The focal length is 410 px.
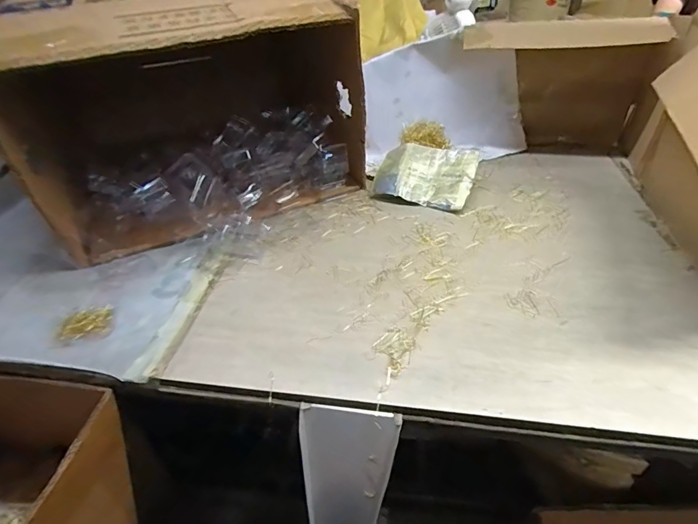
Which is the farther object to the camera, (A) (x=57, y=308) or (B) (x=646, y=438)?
(A) (x=57, y=308)

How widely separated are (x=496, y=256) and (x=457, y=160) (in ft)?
0.785

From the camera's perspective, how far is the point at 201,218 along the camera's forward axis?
0.681 meters

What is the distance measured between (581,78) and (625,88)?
0.299 feet

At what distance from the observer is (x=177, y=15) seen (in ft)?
1.934

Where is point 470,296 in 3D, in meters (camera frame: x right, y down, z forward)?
(0.173, 0.048, 0.595)

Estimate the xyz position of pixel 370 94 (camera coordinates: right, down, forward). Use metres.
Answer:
(0.047, -0.366, 0.879)

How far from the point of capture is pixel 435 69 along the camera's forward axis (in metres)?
0.866

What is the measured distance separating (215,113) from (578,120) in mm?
878

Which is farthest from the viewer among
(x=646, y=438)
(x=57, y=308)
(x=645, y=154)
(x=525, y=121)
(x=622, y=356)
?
(x=525, y=121)

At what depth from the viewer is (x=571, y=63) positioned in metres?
0.869

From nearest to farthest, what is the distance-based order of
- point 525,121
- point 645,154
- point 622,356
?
point 622,356 → point 645,154 → point 525,121

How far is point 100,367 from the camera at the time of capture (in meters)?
0.551

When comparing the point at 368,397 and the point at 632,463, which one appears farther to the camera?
the point at 632,463

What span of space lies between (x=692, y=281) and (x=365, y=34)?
4.678 ft

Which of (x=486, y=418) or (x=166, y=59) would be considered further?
(x=166, y=59)

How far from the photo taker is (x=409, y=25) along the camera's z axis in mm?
1512

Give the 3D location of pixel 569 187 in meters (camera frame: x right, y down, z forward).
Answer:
(0.431, -0.148, 0.801)

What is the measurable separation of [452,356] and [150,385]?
37.8cm

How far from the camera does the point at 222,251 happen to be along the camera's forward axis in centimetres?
69.5

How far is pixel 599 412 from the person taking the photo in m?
0.455

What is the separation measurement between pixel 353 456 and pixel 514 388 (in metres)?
0.310

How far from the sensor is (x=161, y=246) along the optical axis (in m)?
0.707
